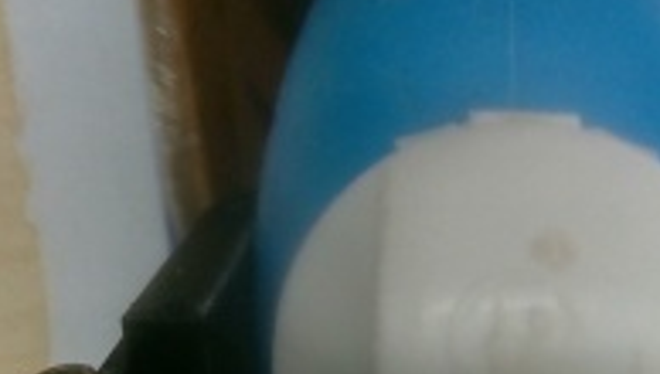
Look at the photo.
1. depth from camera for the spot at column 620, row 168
6.0 centimeters
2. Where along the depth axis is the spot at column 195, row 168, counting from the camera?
11.6 centimeters
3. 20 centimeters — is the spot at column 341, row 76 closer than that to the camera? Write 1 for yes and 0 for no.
1
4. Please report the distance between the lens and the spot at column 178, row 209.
10.9 centimeters
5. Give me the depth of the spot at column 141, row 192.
29.2 centimeters
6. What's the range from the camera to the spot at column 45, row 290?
30.5 centimeters
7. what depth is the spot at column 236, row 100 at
13.7 centimeters
